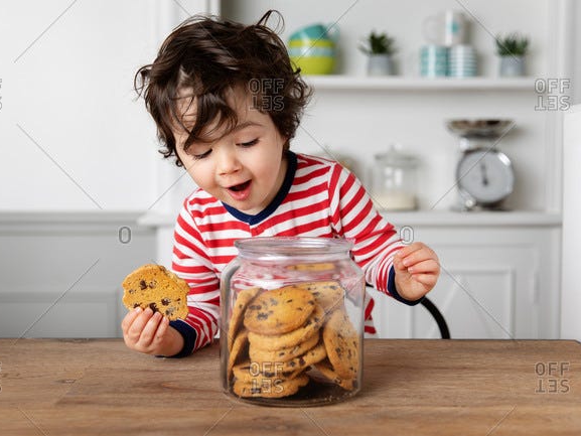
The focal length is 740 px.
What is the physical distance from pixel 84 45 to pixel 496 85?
4.61 feet

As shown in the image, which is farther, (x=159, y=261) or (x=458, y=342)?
(x=159, y=261)

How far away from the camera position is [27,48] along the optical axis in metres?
2.48

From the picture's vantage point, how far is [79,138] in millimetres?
2514

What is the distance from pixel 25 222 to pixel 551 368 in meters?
2.01

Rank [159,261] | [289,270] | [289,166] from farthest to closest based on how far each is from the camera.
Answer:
1. [159,261]
2. [289,166]
3. [289,270]

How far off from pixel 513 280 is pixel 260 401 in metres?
1.96

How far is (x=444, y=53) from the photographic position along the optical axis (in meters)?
2.54

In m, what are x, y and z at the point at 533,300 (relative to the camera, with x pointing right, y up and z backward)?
(0.85, -0.29, -2.59)

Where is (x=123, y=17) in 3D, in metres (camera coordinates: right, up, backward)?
(-0.57, 0.68, -2.50)

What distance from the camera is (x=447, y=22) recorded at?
2542 mm

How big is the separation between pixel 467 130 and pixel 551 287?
0.63 metres

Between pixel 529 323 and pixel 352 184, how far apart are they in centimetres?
156

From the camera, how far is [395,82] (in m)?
2.47

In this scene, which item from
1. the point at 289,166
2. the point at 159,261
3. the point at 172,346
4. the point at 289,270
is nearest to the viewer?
the point at 289,270

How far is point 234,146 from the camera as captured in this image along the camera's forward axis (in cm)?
100

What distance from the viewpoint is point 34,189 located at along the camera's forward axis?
99.3 inches

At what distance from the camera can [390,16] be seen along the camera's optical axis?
8.58 feet

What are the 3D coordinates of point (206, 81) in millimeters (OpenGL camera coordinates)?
(-114, 187, -1007)

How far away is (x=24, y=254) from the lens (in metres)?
2.55

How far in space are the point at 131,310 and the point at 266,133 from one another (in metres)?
0.30

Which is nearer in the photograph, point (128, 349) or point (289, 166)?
point (128, 349)

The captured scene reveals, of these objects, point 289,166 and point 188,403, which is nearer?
point 188,403
